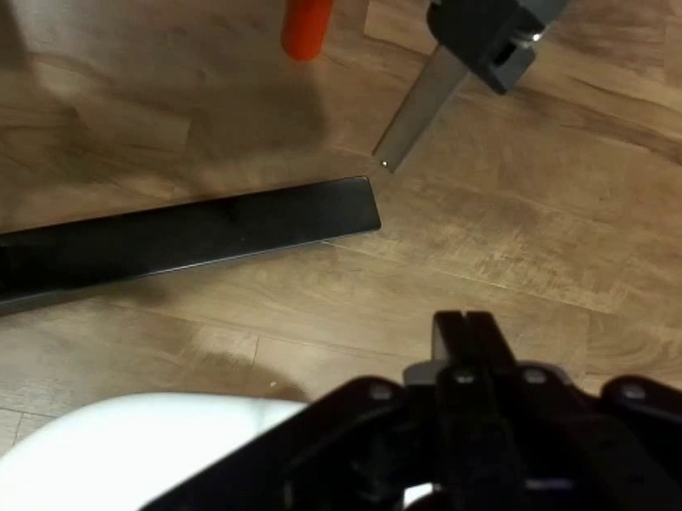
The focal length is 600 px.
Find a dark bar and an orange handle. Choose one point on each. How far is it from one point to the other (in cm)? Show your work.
Dark bar: at (193, 228), depth ≈ 78.4 cm
Orange handle: at (305, 28), depth ≈ 82.1 cm
Offset in the image plane ≈ 31.4 cm
Depth offset = 82.1 - 78.4 = 3.7 cm
Distance = √(offset in the image plane² + depth offset²) = √(31.4² + 3.7²) = 31.6 cm
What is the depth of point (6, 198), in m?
0.758
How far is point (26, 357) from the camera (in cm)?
73.3
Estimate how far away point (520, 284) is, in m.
0.909
